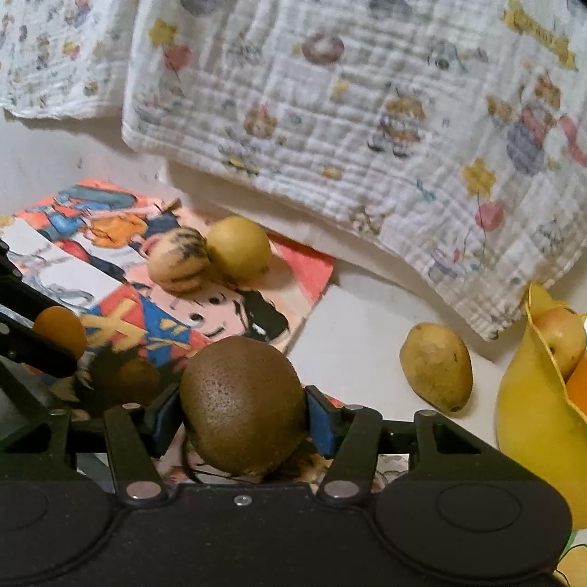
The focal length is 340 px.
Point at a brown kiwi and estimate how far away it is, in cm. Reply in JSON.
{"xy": [240, 390], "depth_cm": 11.8}
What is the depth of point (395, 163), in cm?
23.4
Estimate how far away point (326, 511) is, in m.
0.050
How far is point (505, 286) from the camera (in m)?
0.223
